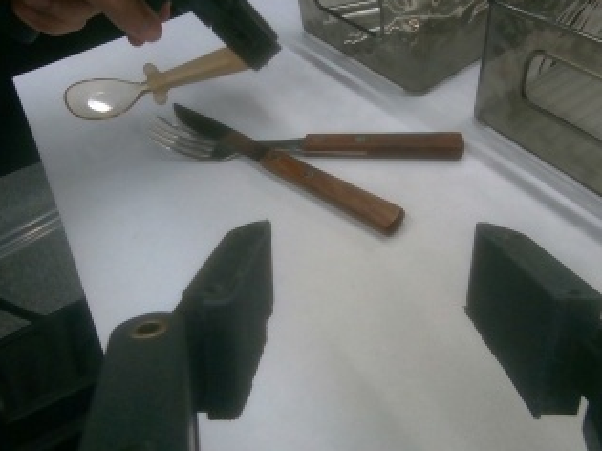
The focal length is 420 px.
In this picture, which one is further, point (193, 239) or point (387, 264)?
point (193, 239)

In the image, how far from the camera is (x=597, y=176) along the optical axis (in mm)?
198

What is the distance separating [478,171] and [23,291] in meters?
1.179

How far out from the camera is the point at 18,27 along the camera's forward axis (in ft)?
0.805

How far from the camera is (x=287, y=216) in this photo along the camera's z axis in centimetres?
23.8

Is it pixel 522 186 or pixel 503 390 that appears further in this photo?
pixel 522 186

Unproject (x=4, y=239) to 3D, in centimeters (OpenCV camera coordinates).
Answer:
(-81.4, 3.9, 120.8)

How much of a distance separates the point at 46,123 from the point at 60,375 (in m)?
0.195

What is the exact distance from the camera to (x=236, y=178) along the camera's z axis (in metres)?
0.267

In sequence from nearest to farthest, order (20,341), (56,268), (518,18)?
(518,18), (20,341), (56,268)

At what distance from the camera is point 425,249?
0.679ft

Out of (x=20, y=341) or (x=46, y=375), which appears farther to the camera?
(x=20, y=341)

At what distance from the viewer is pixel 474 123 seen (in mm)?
259

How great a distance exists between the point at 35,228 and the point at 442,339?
4.294 feet

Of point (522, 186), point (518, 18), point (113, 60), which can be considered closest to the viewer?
point (518, 18)

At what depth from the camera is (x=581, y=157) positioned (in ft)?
0.659

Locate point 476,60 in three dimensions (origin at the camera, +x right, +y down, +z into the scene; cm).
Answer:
(13.0, -12.2, 29.5)

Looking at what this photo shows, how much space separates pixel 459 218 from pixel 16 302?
117.2 centimetres

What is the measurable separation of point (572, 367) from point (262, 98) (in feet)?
0.941

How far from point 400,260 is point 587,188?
109 millimetres

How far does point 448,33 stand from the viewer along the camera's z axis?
263 mm

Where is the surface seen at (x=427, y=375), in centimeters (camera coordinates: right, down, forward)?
(5.2, 6.2, 16.9)

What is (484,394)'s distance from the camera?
159 mm
